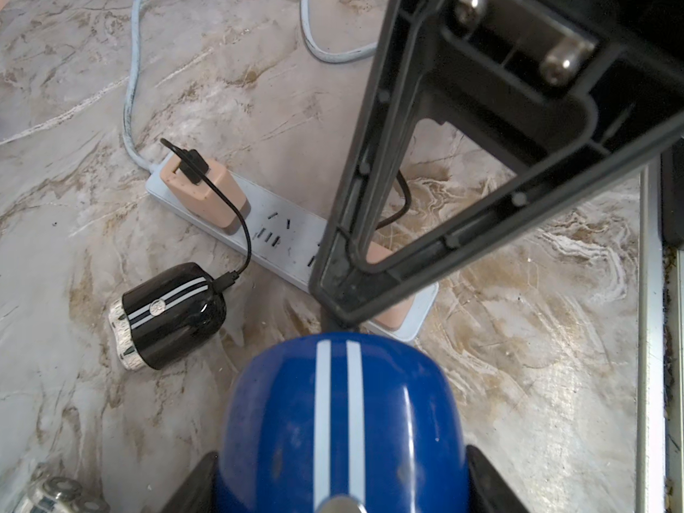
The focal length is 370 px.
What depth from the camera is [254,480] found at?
7.4 centimetres

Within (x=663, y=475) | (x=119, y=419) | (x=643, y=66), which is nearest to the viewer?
(x=643, y=66)

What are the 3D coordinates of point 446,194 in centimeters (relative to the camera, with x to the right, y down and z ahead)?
(7.8, -4.2, 27.4)

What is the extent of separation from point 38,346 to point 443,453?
31.7 centimetres

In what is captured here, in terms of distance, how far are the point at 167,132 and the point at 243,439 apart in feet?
1.073

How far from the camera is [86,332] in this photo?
271mm

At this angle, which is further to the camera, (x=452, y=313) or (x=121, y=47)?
(x=121, y=47)

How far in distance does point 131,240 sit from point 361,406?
0.286m

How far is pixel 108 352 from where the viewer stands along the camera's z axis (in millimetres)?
262

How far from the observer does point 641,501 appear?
0.192 meters

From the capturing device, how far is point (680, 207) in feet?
0.790

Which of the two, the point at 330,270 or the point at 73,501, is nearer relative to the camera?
the point at 330,270

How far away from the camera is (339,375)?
0.078 metres

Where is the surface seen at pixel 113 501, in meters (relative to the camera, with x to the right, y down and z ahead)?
(-0.142, 0.142, 0.225)

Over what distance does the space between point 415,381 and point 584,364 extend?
0.638 feet

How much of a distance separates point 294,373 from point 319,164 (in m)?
0.240

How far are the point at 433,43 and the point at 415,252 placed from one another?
45 mm

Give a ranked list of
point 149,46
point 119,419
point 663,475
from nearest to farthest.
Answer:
point 663,475, point 119,419, point 149,46

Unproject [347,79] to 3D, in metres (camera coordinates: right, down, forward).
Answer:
(0.005, -0.149, 0.333)

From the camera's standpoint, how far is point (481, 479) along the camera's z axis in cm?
7.6

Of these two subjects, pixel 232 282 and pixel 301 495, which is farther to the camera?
pixel 232 282

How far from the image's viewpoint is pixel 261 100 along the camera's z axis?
33.7 centimetres

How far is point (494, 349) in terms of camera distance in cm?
22.9
